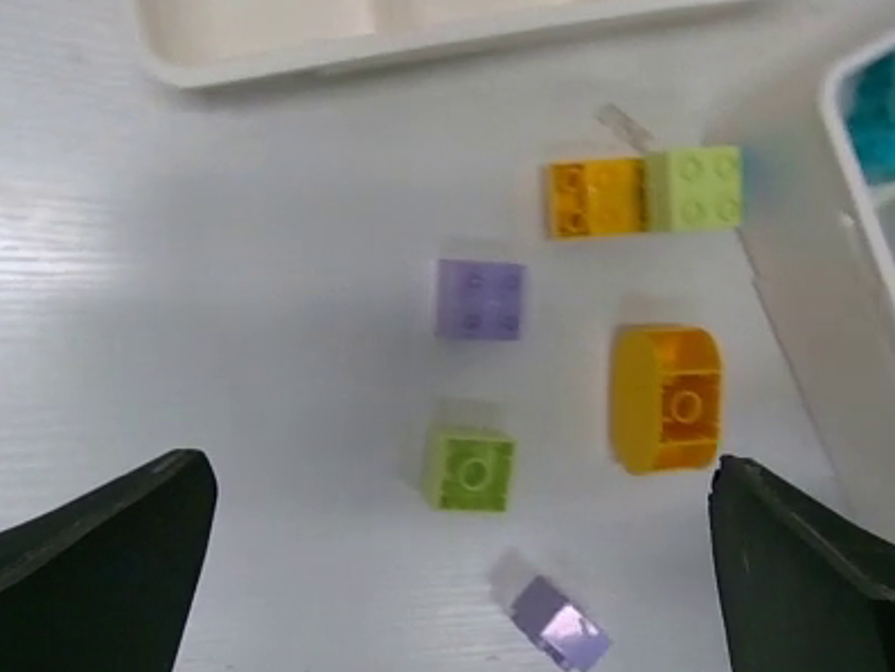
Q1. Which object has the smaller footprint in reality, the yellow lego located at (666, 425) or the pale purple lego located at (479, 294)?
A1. pale purple lego

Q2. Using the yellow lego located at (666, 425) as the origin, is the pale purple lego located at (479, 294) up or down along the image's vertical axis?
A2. up

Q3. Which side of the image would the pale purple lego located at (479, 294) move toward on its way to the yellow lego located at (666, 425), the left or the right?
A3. right

